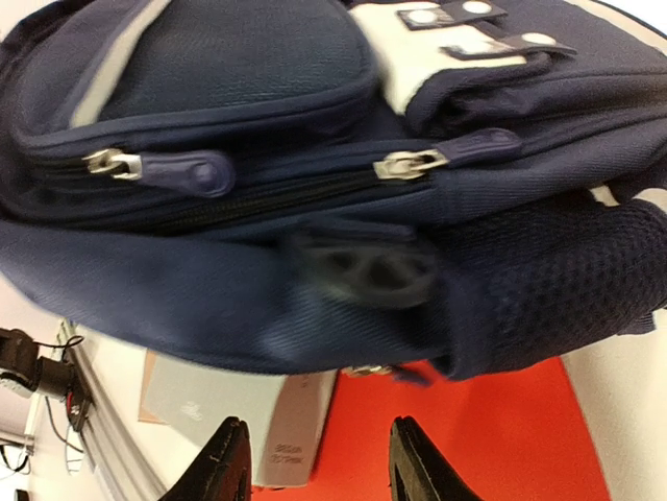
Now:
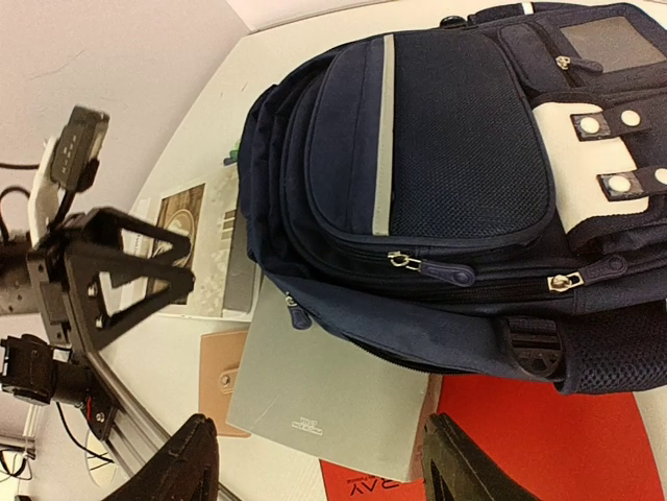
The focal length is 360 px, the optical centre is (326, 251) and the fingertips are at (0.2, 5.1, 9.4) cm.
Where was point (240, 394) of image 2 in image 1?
[155, 377]
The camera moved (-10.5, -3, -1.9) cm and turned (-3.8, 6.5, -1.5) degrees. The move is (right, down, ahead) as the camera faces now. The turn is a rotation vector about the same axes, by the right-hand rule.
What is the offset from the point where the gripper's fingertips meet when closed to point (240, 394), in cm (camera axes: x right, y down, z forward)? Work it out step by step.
Match in image 1: (155, 377)
Lens distortion: too large to triangulate
Depth ≈ 27.0 cm
Right of the camera ≈ -6.9 cm
Down from the camera ≈ 11.5 cm
Offset = (right, down, depth) − fingertips = (-6.9, 11.5, 27.0) − (0.2, 5.1, 9.4) = (-7.1, 6.4, 17.6) cm
Would closing now pinch that exact spot? no
